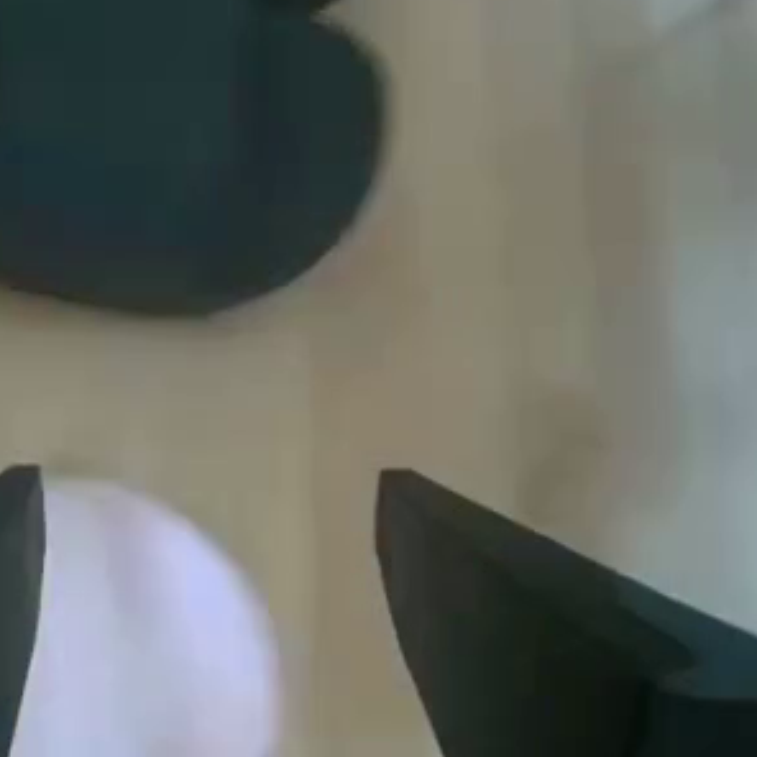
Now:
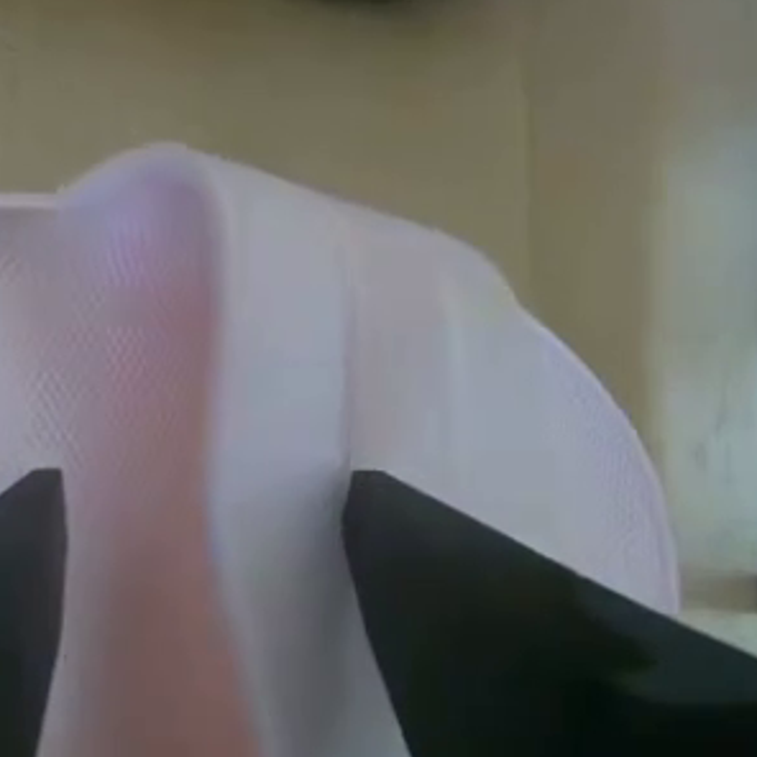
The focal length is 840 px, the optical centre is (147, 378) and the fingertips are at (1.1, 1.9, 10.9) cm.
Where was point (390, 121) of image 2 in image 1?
[200, 400]
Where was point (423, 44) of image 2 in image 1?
[226, 345]
